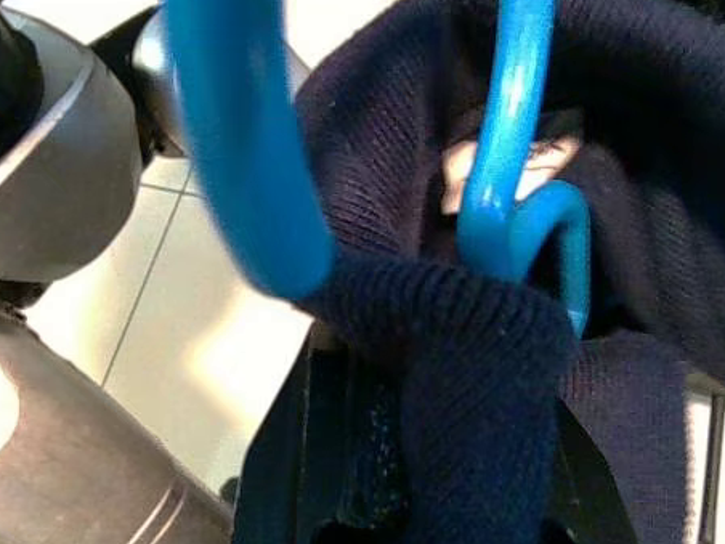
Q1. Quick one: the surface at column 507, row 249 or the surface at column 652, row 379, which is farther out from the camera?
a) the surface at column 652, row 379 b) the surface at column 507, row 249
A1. a

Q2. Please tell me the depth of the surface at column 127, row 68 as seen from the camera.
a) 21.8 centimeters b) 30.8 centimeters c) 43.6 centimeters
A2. b

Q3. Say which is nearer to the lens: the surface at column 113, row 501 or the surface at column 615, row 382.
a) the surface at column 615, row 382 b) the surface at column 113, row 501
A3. a

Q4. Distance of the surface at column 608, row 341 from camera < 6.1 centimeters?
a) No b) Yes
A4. a

